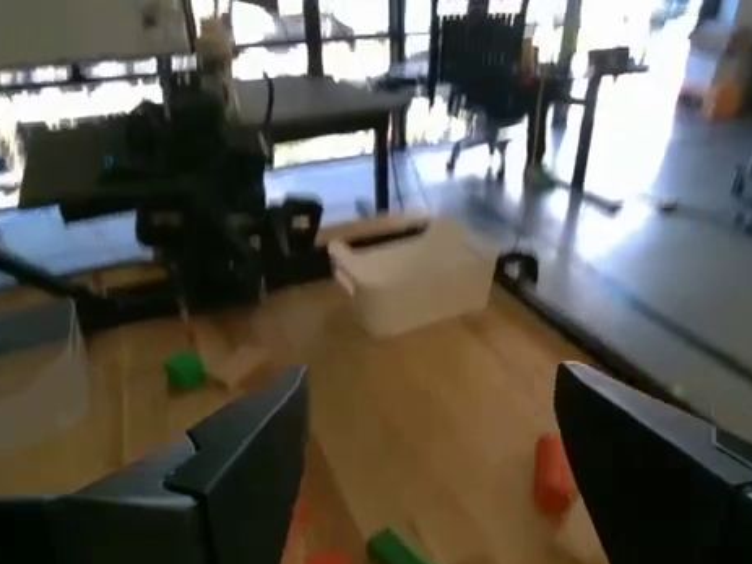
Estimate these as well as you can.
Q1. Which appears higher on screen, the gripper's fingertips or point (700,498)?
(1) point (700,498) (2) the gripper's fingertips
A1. (2) the gripper's fingertips

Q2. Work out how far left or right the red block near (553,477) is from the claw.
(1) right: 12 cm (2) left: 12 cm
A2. (1) right: 12 cm

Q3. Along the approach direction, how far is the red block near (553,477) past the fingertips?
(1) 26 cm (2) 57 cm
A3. (1) 26 cm

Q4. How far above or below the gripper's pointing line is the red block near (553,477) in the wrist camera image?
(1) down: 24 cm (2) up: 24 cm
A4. (1) down: 24 cm

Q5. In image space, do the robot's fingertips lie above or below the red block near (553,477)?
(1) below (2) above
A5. (2) above

